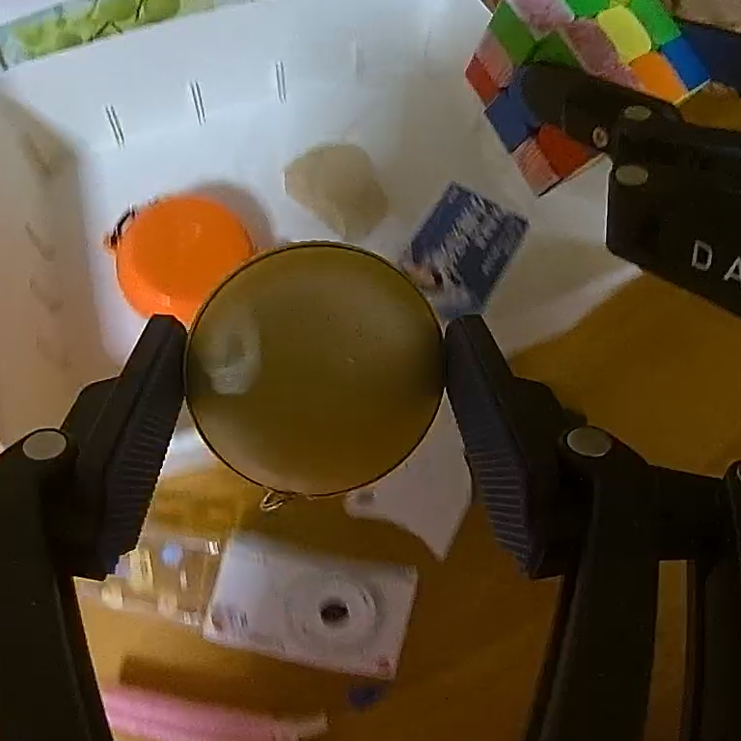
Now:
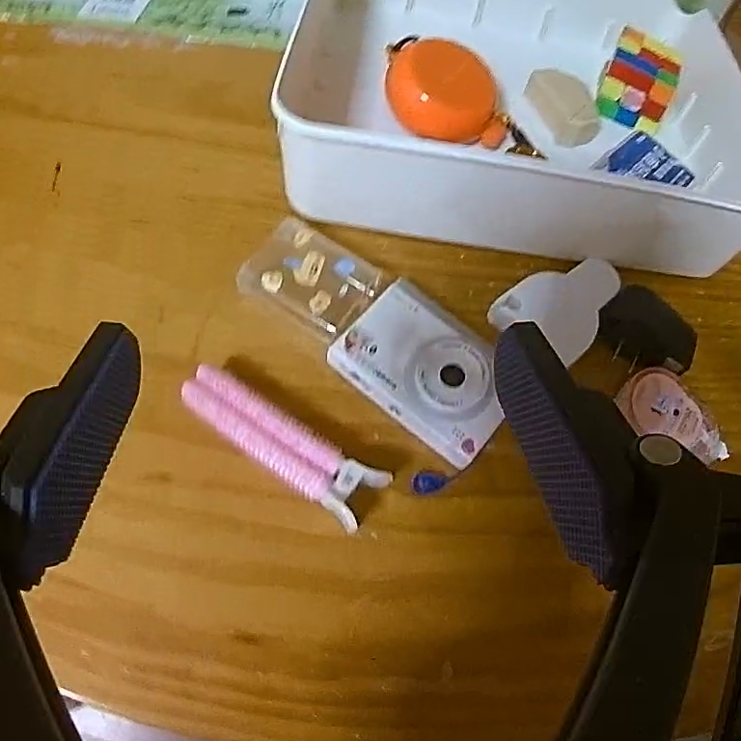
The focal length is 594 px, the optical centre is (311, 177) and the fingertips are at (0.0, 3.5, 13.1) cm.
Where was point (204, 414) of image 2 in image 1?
[130, 732]
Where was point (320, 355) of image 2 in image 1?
[198, 637]
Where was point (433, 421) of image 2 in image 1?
[336, 656]
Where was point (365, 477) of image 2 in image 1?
[300, 732]
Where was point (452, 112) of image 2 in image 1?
[204, 292]
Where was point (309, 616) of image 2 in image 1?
out of view
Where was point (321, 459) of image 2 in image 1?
[253, 731]
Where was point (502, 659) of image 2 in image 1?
out of view
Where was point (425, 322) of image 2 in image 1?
[281, 571]
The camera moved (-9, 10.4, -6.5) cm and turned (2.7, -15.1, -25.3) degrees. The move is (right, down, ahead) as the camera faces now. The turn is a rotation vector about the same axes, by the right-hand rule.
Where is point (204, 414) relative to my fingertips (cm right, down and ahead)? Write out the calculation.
In image 1: (130, 732)
Lens distortion: too large to triangulate
Depth by eye ≈ 25.6 cm
Right of the camera ≈ -5.0 cm
Down from the camera ≈ 10.9 cm
Offset = (right, down, depth) − fingertips = (-5.0, 10.9, 25.6) − (0.0, 3.5, 13.1) = (-5.0, 7.4, 12.5) cm
Between the fingers? no
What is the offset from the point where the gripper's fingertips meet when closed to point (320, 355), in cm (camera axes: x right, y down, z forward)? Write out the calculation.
In image 1: (198, 637)
Lens distortion: too large to triangulate
Depth by eye ≈ 29.7 cm
Right of the camera ≈ 0.5 cm
Down from the camera ≈ 9.2 cm
Offset = (right, down, depth) − fingertips = (0.5, 9.2, 29.7) − (0.0, 3.5, 13.1) = (0.5, 5.7, 16.6) cm
Between the fingers? no
